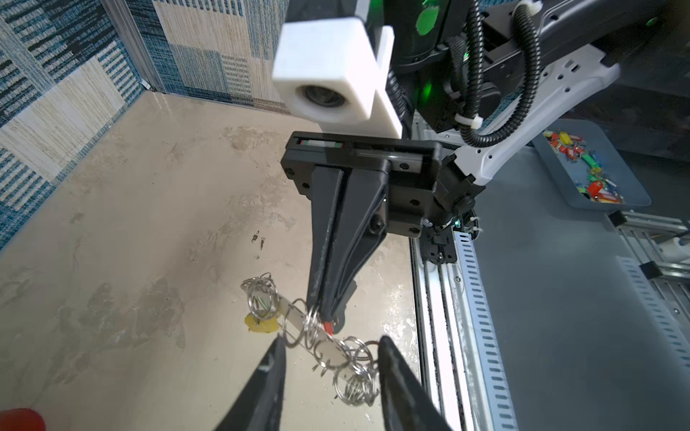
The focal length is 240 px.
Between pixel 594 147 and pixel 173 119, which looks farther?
pixel 594 147

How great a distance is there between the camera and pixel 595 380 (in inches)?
15.91

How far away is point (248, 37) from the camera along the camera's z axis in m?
0.59

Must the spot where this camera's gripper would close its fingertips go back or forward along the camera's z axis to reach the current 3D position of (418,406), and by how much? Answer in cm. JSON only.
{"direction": "back", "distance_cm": 2.9}

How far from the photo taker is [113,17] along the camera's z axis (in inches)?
22.28

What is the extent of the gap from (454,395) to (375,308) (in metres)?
0.16

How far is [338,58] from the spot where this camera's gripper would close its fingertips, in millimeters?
98

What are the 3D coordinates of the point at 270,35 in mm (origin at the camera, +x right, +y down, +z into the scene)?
(-145, -390, 584)

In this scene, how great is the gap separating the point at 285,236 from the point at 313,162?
13.52 inches

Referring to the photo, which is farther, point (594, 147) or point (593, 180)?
point (594, 147)

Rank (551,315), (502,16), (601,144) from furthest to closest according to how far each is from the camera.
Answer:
(601,144), (551,315), (502,16)

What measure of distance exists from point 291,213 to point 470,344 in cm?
39.4

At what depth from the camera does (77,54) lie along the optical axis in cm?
50.8

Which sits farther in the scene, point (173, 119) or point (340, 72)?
point (173, 119)

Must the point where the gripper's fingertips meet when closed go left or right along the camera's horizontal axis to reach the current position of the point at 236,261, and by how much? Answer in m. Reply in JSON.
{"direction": "left", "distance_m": 0.172}

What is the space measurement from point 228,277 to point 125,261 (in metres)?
0.18

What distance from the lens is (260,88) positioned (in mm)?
697

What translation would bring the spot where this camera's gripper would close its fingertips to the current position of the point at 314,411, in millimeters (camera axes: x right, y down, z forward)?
(-22, 217, 247)

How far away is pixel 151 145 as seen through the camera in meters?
0.56

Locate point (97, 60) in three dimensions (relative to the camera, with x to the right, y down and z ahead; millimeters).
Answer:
(-531, -314, 549)

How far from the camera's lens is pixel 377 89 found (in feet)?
0.33

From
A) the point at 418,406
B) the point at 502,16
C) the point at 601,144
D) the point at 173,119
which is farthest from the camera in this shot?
the point at 601,144

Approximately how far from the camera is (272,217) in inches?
19.64

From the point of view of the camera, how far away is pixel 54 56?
46.8cm

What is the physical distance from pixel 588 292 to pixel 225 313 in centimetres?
69.7

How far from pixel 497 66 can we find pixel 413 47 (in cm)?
9.6

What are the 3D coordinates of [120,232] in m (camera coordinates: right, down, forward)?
(-0.386, 0.042, 0.444)
